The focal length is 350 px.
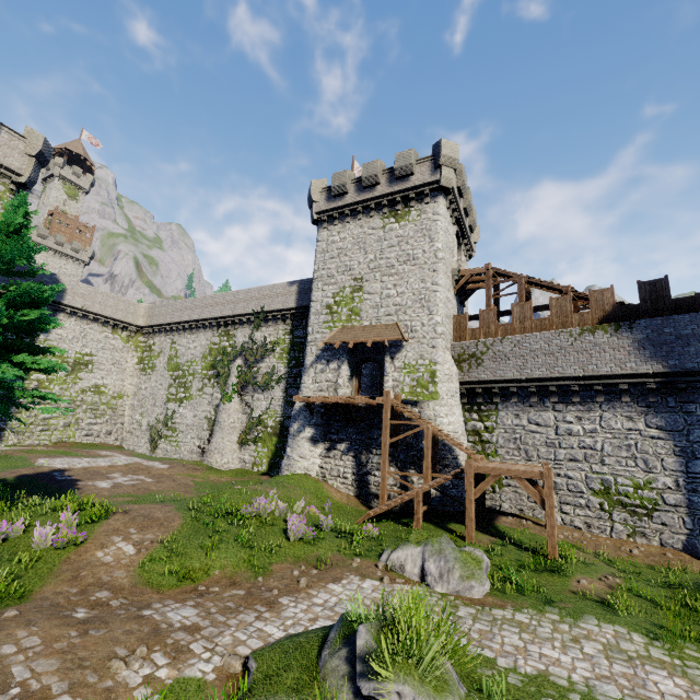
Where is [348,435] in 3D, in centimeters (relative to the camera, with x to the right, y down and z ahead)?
(-11, 555, 2262)

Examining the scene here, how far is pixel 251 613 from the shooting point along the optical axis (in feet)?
27.8

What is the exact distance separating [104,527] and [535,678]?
1255 centimetres

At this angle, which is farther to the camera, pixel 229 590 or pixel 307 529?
pixel 307 529

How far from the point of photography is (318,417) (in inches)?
935

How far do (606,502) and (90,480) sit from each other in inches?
1114

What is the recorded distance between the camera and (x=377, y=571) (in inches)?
444

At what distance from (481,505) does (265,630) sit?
13.3m

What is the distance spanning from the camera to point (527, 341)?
64.9ft

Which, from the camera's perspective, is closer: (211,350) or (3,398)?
(3,398)

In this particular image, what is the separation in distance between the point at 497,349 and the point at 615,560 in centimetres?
1104

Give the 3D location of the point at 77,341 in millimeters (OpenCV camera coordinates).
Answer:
(-26924, -809, 34531)

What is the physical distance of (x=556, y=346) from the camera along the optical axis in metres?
18.8

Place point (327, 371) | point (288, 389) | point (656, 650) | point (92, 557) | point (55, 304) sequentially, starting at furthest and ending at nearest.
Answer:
point (55, 304)
point (288, 389)
point (327, 371)
point (92, 557)
point (656, 650)

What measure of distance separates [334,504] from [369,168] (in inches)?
887

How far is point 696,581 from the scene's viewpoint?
1221 cm

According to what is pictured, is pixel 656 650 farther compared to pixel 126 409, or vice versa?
pixel 126 409

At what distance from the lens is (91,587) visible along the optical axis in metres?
8.65

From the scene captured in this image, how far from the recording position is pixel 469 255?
30750 mm

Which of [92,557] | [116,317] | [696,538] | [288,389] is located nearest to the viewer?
[92,557]

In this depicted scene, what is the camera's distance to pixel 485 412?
21.0m

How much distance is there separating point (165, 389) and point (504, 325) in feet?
107

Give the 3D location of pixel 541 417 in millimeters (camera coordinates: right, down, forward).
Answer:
(10395, 3643, 18953)
